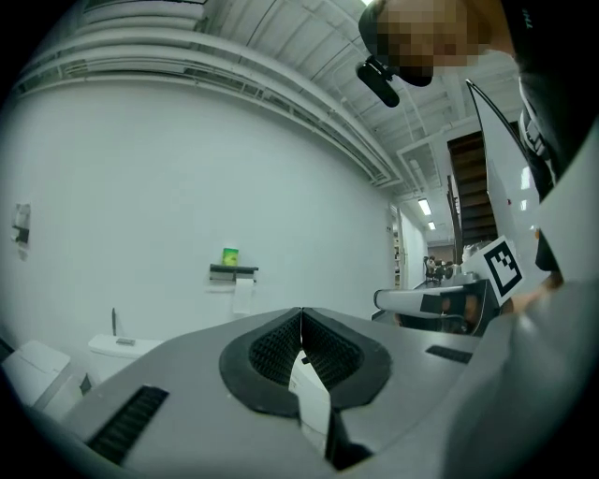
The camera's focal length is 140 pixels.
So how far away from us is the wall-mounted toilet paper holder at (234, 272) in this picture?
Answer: That's 78.5 cm.
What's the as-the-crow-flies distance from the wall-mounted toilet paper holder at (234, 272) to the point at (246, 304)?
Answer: It comes to 20.8 cm.
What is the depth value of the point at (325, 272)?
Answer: Depth: 133.6 cm.
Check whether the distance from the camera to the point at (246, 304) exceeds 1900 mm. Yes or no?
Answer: No.
